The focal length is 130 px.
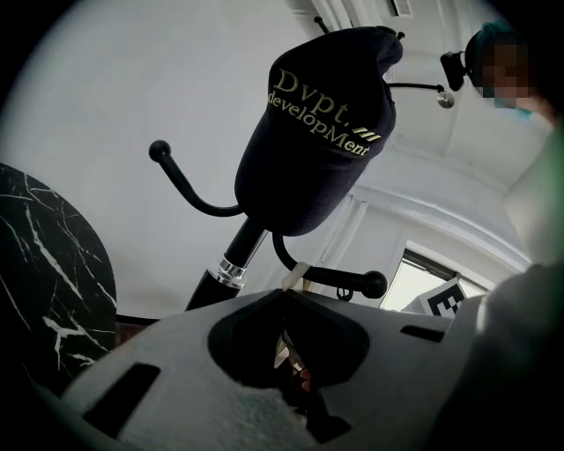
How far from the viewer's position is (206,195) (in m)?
0.636

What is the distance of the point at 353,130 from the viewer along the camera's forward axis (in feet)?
0.215

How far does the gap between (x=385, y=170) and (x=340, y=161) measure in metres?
2.002

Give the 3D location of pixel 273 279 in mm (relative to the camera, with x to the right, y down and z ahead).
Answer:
(-103, 639, 1458)

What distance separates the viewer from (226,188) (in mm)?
708

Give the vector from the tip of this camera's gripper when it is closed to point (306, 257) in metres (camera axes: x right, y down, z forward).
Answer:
(0.260, 0.327, 1.360)

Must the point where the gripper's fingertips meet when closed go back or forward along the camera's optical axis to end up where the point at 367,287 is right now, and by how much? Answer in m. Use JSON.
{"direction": "back", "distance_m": 0.029}

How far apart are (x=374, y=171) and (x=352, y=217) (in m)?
0.725

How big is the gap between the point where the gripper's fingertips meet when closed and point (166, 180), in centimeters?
68.3

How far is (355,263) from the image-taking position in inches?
51.82

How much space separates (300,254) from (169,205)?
1298 mm

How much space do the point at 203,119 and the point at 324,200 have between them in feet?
2.376

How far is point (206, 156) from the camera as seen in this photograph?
55.9 cm

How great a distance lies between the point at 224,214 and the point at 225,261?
54mm

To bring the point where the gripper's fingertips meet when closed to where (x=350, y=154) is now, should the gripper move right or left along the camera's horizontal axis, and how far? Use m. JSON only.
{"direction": "right", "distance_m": 0.038}

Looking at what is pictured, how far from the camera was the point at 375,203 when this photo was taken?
1.307 meters

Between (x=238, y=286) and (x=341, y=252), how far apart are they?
142.4 cm

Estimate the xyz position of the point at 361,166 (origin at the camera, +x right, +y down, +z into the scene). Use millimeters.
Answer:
(73, -53, 106)

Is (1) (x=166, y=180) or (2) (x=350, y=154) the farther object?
(1) (x=166, y=180)

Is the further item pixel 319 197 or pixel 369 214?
pixel 369 214

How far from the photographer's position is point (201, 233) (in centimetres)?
68.7

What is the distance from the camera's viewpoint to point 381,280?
0.080 meters

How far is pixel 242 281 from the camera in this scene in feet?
0.494

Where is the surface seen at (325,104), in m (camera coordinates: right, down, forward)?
(0.027, -0.074, 0.063)

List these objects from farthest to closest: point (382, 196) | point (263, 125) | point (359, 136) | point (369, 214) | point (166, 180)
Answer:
point (369, 214), point (382, 196), point (166, 180), point (263, 125), point (359, 136)

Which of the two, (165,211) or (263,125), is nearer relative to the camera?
(263,125)

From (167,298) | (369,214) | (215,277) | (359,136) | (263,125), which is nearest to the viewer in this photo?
(359,136)
